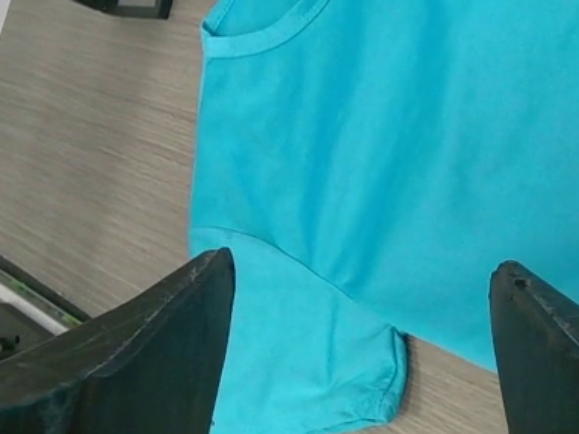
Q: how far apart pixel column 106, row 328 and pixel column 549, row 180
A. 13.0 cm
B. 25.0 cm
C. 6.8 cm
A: B
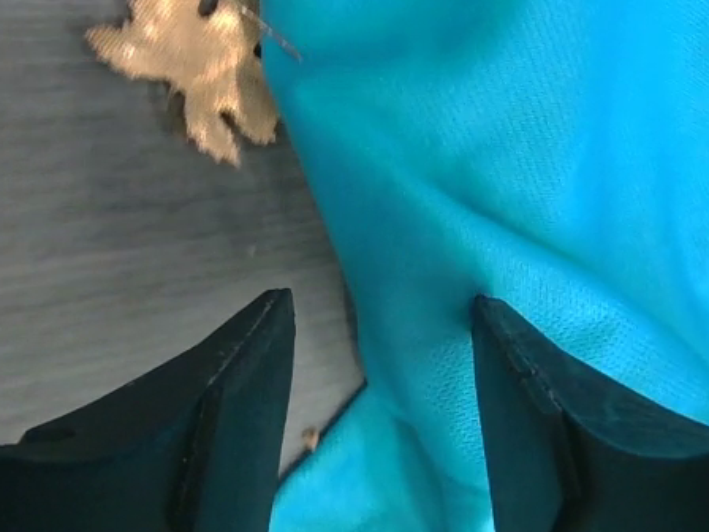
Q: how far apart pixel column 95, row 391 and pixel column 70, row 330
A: 1.7 cm
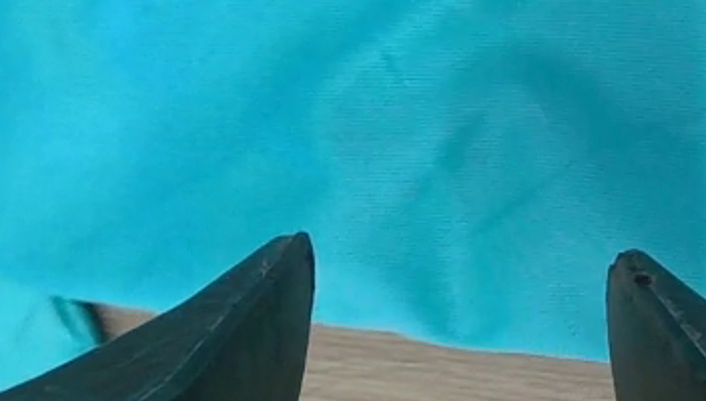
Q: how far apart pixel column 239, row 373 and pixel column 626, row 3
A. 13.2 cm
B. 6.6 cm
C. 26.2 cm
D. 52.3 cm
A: A
